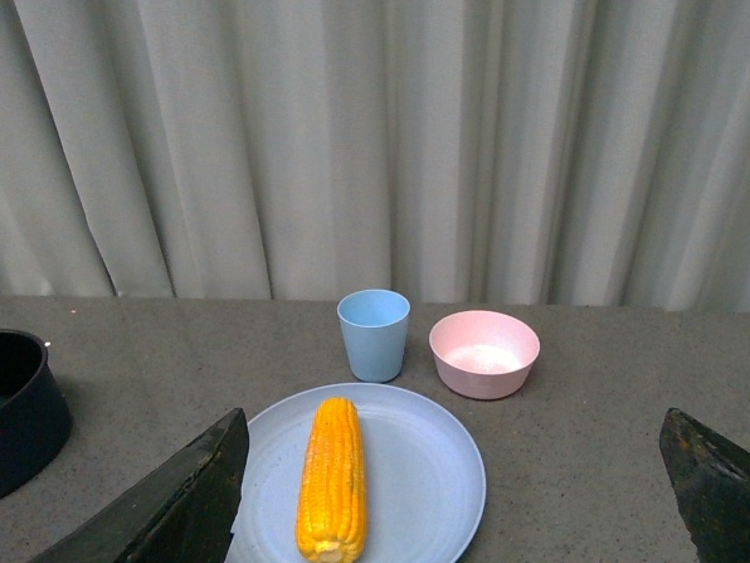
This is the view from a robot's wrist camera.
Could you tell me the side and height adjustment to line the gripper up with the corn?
left: 59 mm and down: 230 mm
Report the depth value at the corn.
351 mm
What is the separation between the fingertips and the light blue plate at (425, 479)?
354 mm
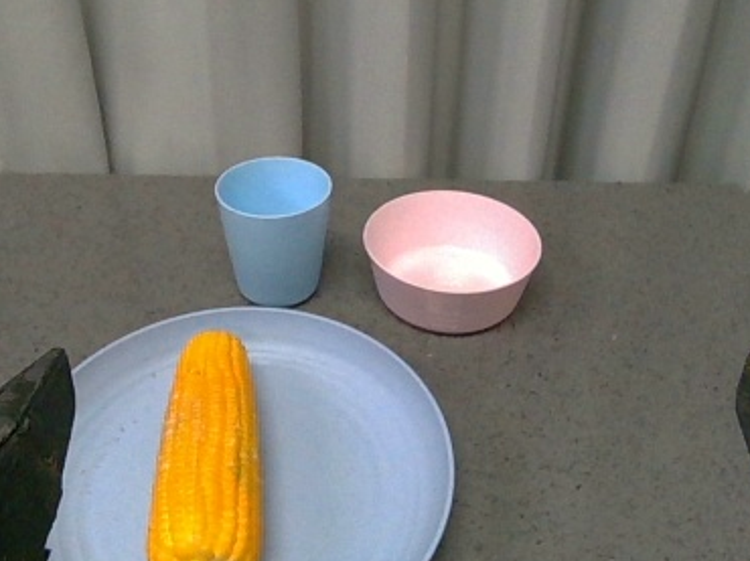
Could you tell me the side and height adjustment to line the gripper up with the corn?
left: 60 mm and down: 230 mm
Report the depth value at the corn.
359 mm
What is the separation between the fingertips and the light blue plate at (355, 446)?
361 mm
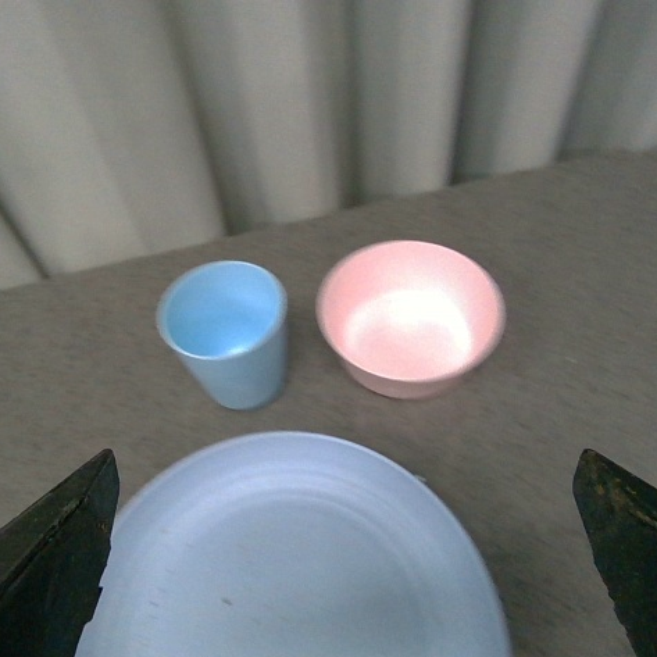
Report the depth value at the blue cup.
373 mm
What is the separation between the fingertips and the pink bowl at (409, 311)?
325 mm
